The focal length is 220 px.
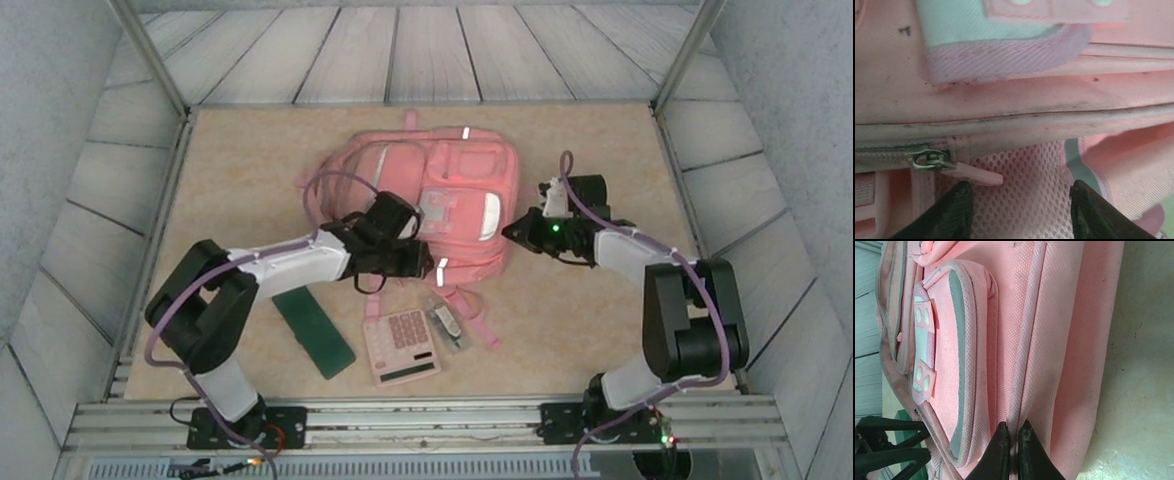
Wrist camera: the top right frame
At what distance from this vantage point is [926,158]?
88 millimetres

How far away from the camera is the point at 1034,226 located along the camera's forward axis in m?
0.105

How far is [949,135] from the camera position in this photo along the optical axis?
0.090 meters

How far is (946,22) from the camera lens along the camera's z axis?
0.078 meters

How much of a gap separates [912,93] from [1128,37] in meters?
0.113

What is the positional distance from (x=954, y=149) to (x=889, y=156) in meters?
0.025

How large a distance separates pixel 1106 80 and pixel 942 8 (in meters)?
0.089

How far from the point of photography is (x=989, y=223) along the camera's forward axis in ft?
0.332

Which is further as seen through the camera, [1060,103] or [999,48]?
[1060,103]

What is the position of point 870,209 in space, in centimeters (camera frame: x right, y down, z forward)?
(-5.8, 3.6, 8.8)

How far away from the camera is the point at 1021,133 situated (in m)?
0.103

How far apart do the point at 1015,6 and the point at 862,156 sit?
0.264 ft

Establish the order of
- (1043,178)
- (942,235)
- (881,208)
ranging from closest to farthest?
1. (942,235)
2. (881,208)
3. (1043,178)

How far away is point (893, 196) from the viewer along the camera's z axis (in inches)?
3.72

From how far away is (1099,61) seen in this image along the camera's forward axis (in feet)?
0.368

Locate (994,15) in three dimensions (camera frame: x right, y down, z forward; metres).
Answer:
(-0.007, -0.038, 0.080)

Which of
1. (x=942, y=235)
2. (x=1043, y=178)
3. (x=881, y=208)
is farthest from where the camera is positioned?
(x=1043, y=178)

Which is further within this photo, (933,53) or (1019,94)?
(1019,94)

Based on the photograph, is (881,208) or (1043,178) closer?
(881,208)

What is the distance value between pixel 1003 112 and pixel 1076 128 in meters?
0.042

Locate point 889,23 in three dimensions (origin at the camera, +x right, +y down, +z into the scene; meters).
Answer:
(-0.045, -0.035, 0.078)

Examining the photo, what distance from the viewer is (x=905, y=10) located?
7.8 cm
